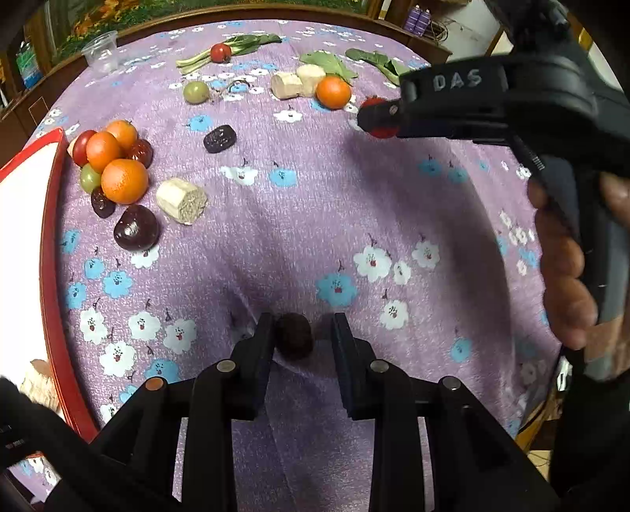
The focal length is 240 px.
pixel (113, 186) z distance from camera: 119mm
pixel (127, 239) z distance from camera: 116mm
pixel (258, 171) z distance from camera: 170mm
pixel (478, 278) z distance from camera: 164mm
